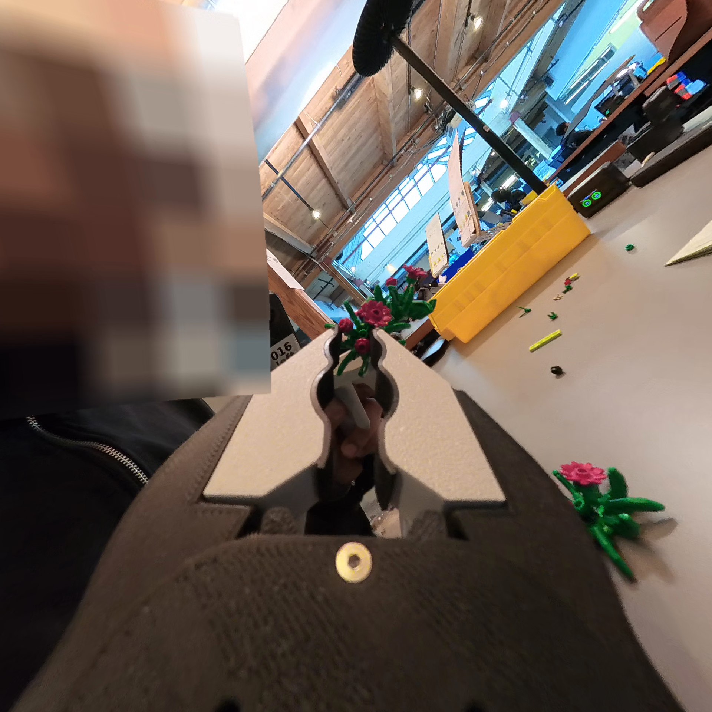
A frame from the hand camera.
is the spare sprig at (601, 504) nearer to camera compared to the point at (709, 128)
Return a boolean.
True
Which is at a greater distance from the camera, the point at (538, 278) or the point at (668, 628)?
The point at (538, 278), I'd say.
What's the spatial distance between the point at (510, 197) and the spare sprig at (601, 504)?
Around 4729 millimetres, point to point.
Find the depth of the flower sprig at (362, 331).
Looks like 143 millimetres.
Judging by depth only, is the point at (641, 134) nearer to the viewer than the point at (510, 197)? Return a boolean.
True
